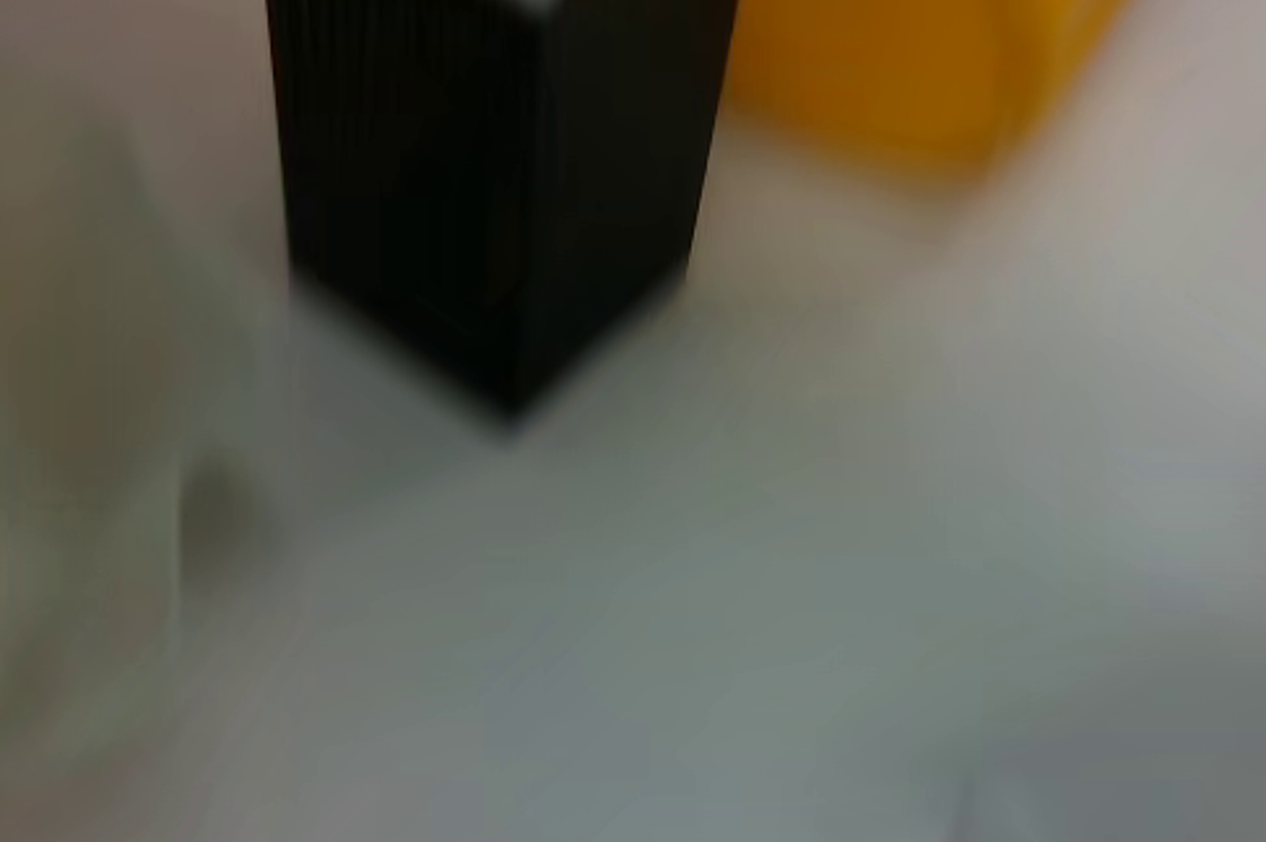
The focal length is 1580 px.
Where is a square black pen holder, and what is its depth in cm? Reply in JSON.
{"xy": [497, 157], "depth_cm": 31.3}
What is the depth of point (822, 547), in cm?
34.7
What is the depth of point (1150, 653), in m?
0.340
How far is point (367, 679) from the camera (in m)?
0.319
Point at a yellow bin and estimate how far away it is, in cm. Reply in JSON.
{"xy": [918, 58], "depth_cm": 40.1}
